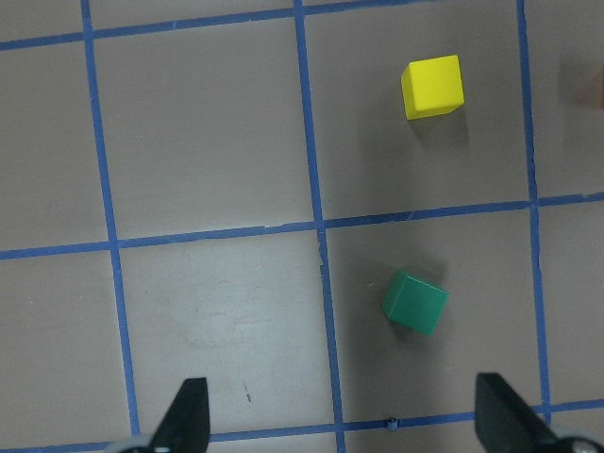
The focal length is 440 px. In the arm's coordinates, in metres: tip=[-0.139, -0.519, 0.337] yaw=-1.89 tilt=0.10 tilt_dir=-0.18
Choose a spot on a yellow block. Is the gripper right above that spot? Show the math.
Yellow block: at (432, 90)
Going straight down, the gripper lands at: (322, 274)
Gap right in the image ≈ 0.116 m
Gap up in the image ≈ 0.192 m
Image right, in the arm's axes = (cos(yaw), sin(yaw)) = (cos(-1.89), sin(-1.89)) = (-0.314, -0.949)
Image up, in the arm's axes = (-sin(yaw), cos(yaw)) = (0.949, -0.314)
Move = gap right * image right + gap up * image up = 0.116 * (-0.314, -0.949) + 0.192 * (0.949, -0.314) = (0.146, -0.170) m
Goal = tip + move = (-0.139, -0.519) + (0.146, -0.170) = (0.007, -0.689) m
Length of the move = sqrt(0.146^2 + (-0.170)^2) = 0.224 m
Lined up (within 0.02 m)? 0.224 >= 0.02, so no
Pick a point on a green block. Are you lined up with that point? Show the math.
Green block: at (413, 304)
Going straight down, the gripper lands at: (322, 274)
Gap right in the image ≈ 0.094 m
Gap up in the image ≈ -0.028 m
Image right, in the arm's axes = (cos(yaw), sin(yaw)) = (cos(-1.89), sin(-1.89)) = (-0.314, -0.949)
Image up, in the arm's axes = (-sin(yaw), cos(yaw)) = (0.949, -0.314)
Move = gap right * image right + gap up * image up = 0.094 * (-0.314, -0.949) + (-0.028) * (0.949, -0.314) = (-0.056, -0.080) m
Goal = tip + move = (-0.139, -0.519) + (-0.056, -0.080) = (-0.195, -0.599) m
Length of the move = sqrt((-0.056)^2 + (-0.080)^2) = 0.098 m
Lined up (within 0.02 m)? 0.098 >= 0.02, so no
